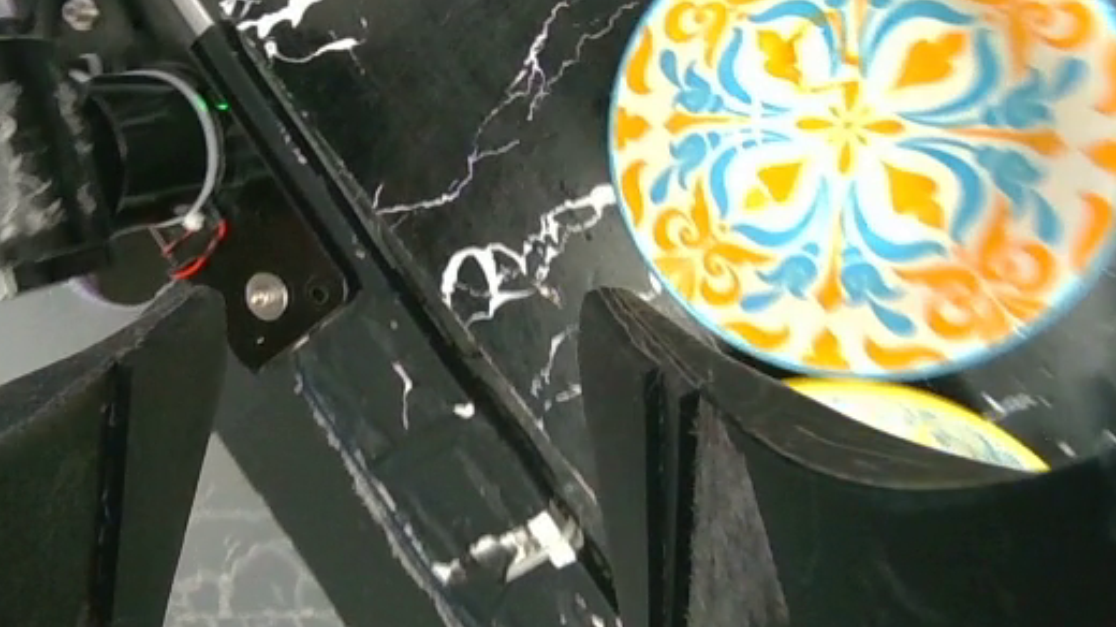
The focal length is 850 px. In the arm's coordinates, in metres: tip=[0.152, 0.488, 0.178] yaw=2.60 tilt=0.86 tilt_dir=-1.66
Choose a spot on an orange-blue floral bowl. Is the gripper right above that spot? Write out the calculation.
Orange-blue floral bowl: at (865, 134)
Going straight down, the gripper lands at: (620, 200)
Offset right in the picture ≈ 0.075 m
Offset up in the picture ≈ 0.025 m
Picture right, in the arm's axes = (cos(yaw), sin(yaw)) = (cos(2.60), sin(2.60)) = (-0.857, 0.516)
Picture up, in the arm's axes = (-sin(yaw), cos(yaw)) = (-0.516, -0.857)
Move = offset right × picture right + offset up × picture up = 0.075 × (-0.857, 0.516) + 0.025 × (-0.516, -0.857) = (-0.077, 0.017) m
New position = tip + move = (0.152, 0.488) + (-0.077, 0.017) = (0.075, 0.505) m
Distance to move = √((-0.077)² + 0.017²) = 0.079 m
Lined up (within 0.02 m)? 0.079 ≥ 0.02, so no
